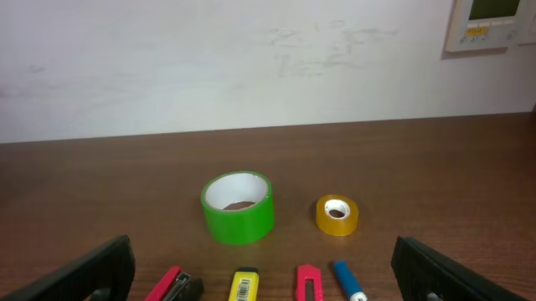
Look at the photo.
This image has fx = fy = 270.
Left/right direction to push the yellow highlighter located at (244,287) to the yellow tape roll located at (336,209): right.
Best lateral move for the gripper to clear the green-rimmed tape roll located at (239,226): right.
Horizontally, the blue marker located at (348,283) falls on this side of the gripper in the photo: right
The answer for where the green-rimmed tape roll located at (239,226) is vertically in the image relative to the yellow highlighter located at (244,287) is up.
